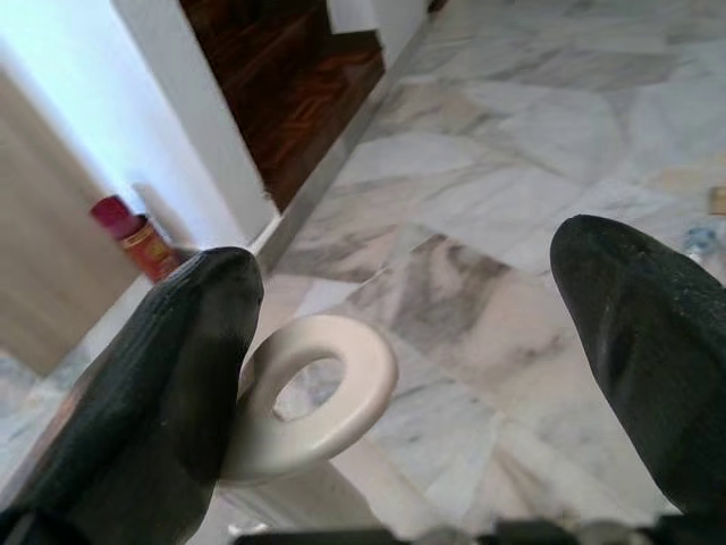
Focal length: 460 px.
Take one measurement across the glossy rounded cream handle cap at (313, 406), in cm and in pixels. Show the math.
Real span ≈ 2.4 cm
Opposite edges: (251, 389), (373, 423)
Span in the image = √((373 - 251)² + (423 - 389)²) = 127 px
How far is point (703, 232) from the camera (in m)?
0.954
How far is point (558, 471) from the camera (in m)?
0.768
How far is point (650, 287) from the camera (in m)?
0.068
